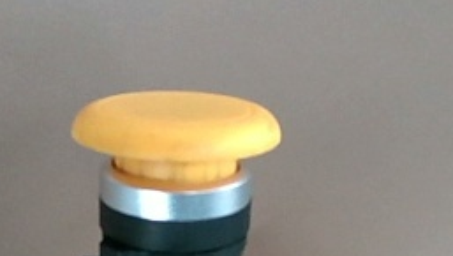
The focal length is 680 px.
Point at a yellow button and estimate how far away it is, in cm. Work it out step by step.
Pixel: (173, 138)
Edge pixels: (82, 143), (279, 133)
Size in pixels = sqrt((279 - 82)**2 + (143 - 133)**2) = 197 px
Actual size ~ 3.9 cm
Distance = focal length * actual size / size in pixels = 680 * 3.9 / 197 = 13.5 cm
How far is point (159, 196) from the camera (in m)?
0.124
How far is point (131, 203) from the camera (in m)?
0.126
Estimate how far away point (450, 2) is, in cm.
49.0
